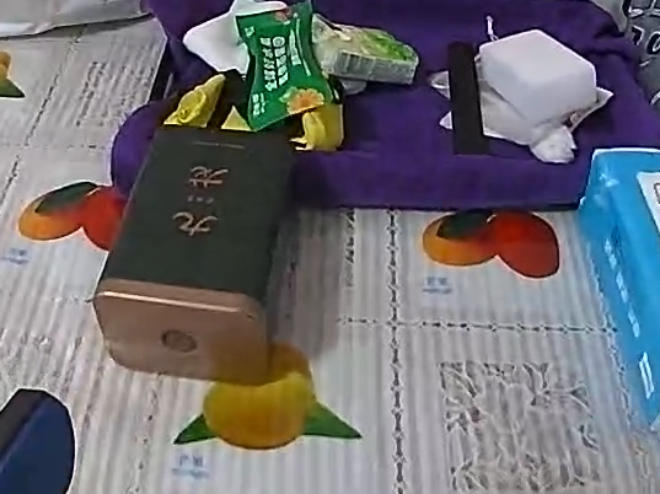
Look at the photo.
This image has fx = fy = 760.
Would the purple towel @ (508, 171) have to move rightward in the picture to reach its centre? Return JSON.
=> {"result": "no"}
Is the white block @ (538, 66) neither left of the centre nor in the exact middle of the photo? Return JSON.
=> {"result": "yes"}
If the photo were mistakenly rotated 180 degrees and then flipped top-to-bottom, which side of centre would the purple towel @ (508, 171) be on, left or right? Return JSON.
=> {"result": "left"}
